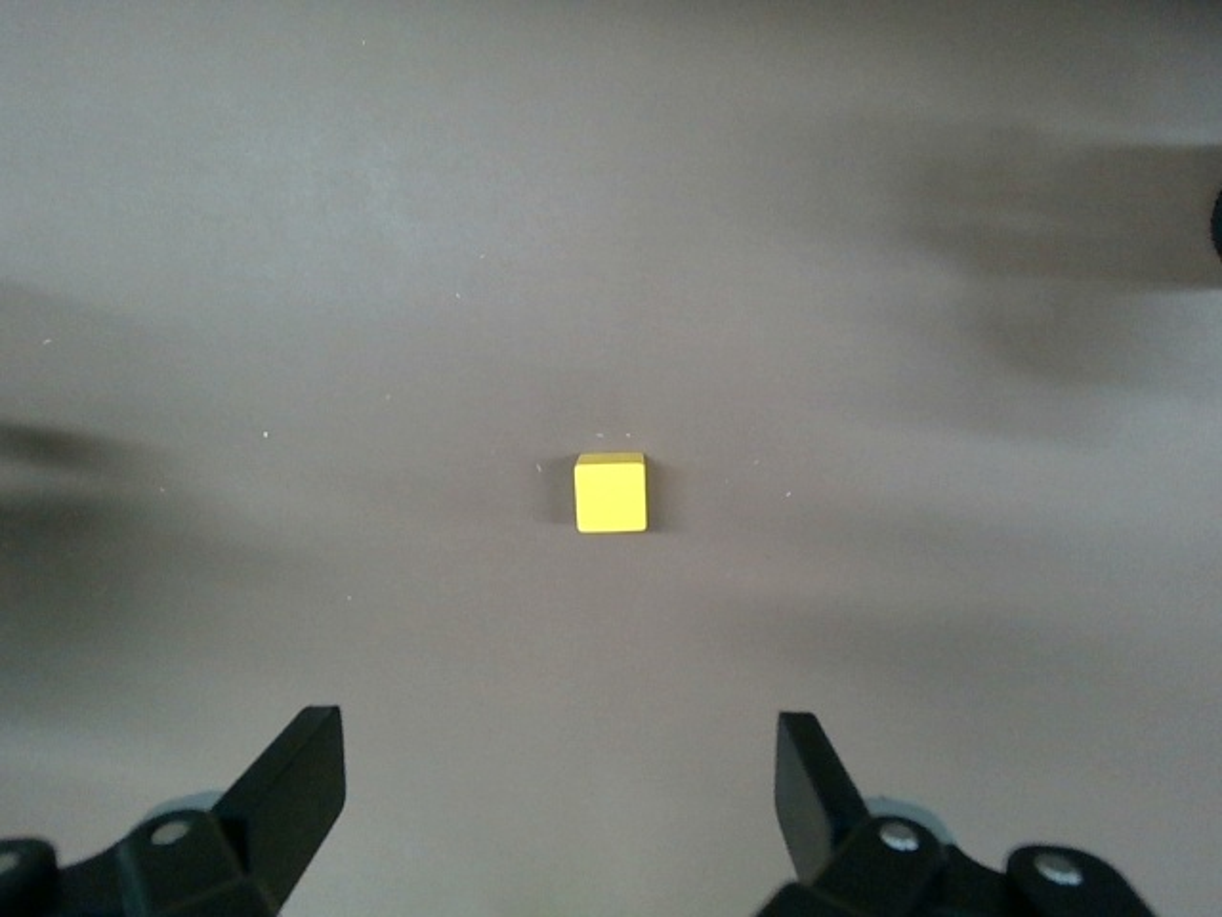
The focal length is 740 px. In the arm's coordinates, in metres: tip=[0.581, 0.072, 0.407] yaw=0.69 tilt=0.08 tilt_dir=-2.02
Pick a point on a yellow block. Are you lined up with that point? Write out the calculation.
Yellow block: pixel (611, 493)
Going straight down, the gripper lands at: (632, 470)
Offset right in the picture ≈ -0.015 m
Offset up in the picture ≈ -0.016 m
Picture right, in the arm's axes = (cos(yaw), sin(yaw)) = (cos(0.69), sin(0.69)) = (0.771, 0.637)
Picture up, in the arm's axes = (-sin(yaw), cos(yaw)) = (-0.637, 0.771)
Move = offset right × picture right + offset up × picture up = -0.015 × (0.771, 0.637) + (-0.016) × (-0.637, 0.771) = (-0.001, -0.022) m
Target = tip + move = (0.581, 0.072) + (-0.001, -0.022) = (0.580, 0.050) m
Distance to move = √((-0.001)² + (-0.022)²) = 0.022 m
Lined up (within 0.02 m)? 0.022 ≥ 0.02, so no
